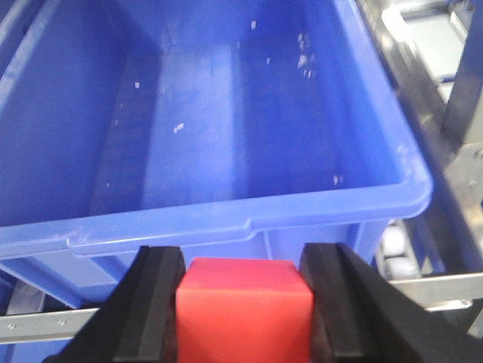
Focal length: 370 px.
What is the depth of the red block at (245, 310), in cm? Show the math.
Real size: about 3.0 cm
Edges: (176, 310), (312, 310)
Apparent size = 312 - 176 = 136 px
Depth = focal length * real size / apparent size = 370 * 3.0 / 136 = 8.2 cm
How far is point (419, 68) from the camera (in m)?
0.537
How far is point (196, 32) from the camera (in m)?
0.641
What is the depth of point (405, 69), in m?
0.540
